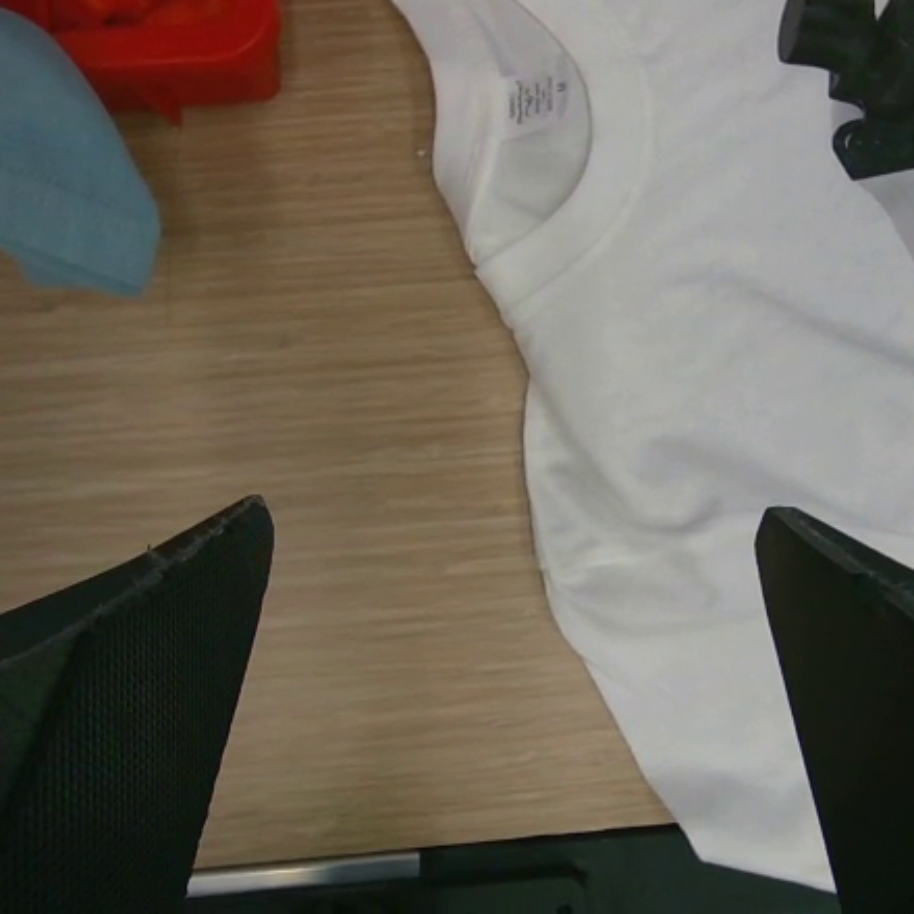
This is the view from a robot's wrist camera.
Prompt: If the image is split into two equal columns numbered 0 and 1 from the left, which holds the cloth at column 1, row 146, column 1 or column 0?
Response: Column 0.

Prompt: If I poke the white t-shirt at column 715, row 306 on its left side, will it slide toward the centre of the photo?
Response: No.

